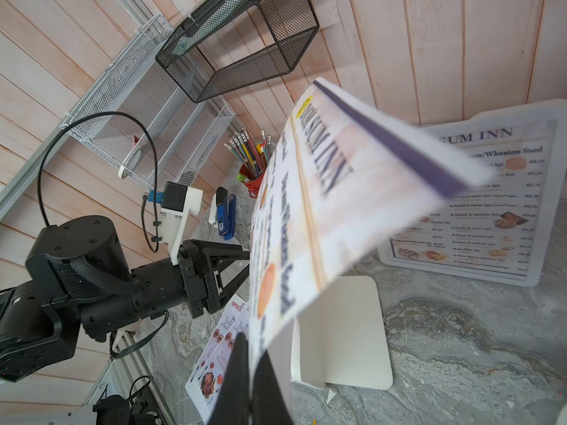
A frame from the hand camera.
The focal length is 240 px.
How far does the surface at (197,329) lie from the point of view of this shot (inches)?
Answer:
22.2 inches.
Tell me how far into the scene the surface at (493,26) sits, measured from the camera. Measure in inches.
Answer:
15.2 inches.
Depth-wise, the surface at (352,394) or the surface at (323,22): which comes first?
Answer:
The surface at (352,394).
